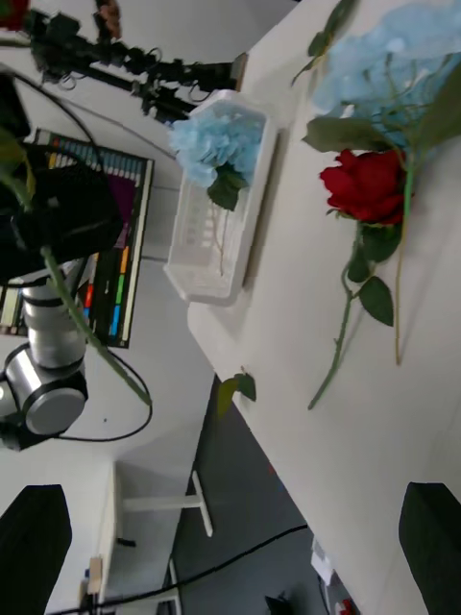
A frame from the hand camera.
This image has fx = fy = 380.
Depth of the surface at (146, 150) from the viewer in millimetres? In camera coordinates, the surface at (146, 150) has a depth of 2191 mm.
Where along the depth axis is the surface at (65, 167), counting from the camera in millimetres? The surface at (65, 167) appears at a camera distance of 265 mm.
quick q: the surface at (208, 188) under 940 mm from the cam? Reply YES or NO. YES
